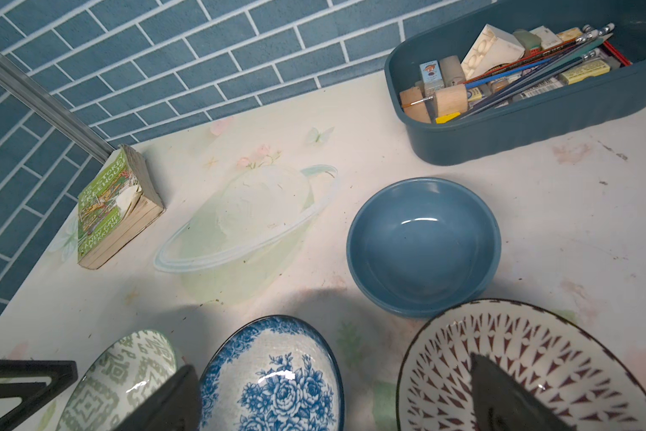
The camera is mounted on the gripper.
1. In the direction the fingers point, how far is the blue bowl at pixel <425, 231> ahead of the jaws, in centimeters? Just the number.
17.1
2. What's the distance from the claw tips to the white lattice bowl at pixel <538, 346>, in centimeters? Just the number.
14.9
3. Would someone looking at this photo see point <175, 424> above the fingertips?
no
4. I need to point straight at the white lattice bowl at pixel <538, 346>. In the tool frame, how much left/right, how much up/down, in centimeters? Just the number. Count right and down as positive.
12.5, 5.7
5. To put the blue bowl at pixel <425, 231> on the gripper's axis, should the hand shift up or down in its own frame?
down
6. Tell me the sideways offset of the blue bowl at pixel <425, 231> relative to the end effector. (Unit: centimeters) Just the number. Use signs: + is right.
9.1
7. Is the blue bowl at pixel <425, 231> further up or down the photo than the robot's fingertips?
up
